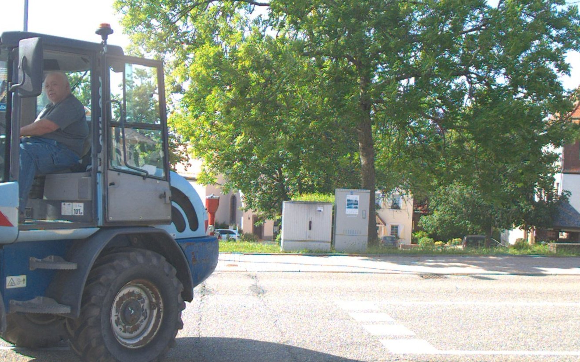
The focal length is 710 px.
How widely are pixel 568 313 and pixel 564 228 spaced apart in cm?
4490

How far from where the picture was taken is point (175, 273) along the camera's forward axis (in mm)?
6011

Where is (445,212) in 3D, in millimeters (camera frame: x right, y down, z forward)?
(10619, 2079, 48827)

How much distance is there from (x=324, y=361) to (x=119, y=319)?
2.00 m

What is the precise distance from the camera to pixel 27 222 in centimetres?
535

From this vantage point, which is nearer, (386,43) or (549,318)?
(549,318)

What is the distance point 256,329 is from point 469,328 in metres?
2.49

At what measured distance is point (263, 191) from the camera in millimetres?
28192

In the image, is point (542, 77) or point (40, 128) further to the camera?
point (542, 77)

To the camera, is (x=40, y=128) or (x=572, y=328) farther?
(x=572, y=328)

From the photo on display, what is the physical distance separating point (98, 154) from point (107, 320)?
57.8 inches

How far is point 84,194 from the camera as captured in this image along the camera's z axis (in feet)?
19.1

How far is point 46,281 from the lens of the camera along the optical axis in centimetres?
560

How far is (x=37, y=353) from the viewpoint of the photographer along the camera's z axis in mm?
6045

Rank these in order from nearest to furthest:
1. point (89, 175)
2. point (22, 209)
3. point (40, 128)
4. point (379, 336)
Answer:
point (22, 209), point (89, 175), point (40, 128), point (379, 336)

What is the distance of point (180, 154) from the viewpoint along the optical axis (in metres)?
6.11

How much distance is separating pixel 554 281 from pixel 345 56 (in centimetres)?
827

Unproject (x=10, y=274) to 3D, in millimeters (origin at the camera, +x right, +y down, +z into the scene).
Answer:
(-2254, 720, 5606)

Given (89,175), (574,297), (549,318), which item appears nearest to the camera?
(89,175)

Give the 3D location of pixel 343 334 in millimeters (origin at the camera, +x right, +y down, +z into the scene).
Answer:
(588, 1623, 7835)

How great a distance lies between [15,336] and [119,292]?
0.91 meters

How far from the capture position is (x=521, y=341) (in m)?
7.66

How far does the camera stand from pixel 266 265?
45.2 ft
